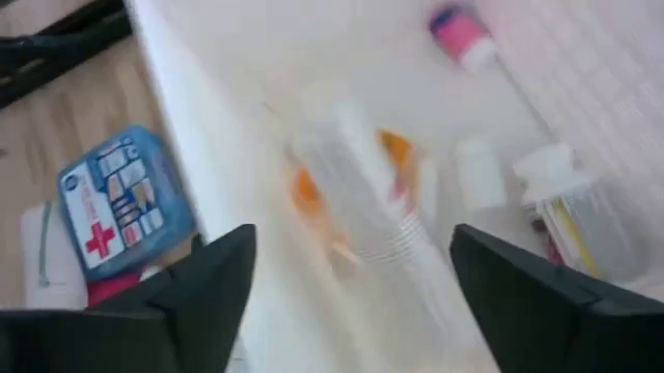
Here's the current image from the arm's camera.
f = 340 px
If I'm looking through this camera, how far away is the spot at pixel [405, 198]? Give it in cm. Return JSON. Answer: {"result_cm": 36.8}
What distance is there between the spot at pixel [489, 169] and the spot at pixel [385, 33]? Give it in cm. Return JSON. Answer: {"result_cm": 20.9}
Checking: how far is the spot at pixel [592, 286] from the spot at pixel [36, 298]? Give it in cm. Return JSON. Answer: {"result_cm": 54.7}
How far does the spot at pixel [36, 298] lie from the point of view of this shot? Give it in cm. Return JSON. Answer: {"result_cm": 40.8}
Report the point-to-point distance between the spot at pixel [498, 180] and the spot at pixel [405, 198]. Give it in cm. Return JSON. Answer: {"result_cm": 9.4}
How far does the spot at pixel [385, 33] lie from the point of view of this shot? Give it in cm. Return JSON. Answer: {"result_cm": 41.2}
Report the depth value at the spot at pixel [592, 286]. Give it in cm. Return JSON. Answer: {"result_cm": 6.5}
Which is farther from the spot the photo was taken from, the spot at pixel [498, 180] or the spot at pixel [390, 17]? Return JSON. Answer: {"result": "spot at pixel [390, 17]"}
